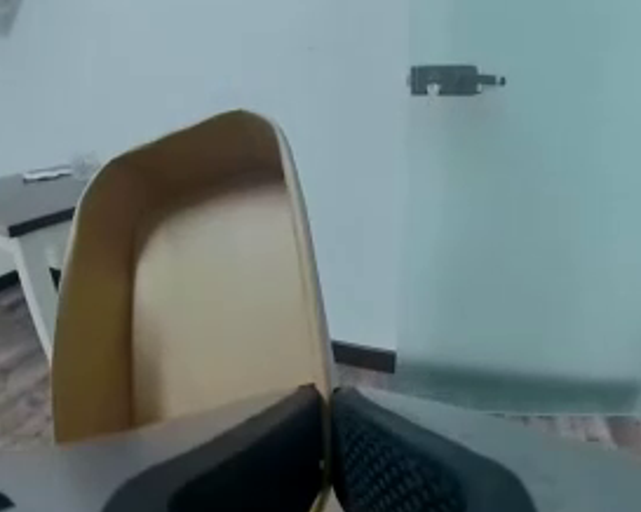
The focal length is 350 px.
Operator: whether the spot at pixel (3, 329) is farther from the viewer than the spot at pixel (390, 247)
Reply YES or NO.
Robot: YES
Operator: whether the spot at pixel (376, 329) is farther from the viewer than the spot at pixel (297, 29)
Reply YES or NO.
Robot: YES
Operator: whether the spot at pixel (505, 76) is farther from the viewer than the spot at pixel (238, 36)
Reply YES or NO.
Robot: NO
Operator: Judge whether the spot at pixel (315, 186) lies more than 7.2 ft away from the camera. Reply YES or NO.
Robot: NO
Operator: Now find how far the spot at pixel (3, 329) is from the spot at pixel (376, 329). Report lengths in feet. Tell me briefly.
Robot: About 6.3 ft, straight-line.
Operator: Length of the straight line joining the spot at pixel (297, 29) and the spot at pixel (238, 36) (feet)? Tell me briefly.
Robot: They're about 0.8 ft apart.
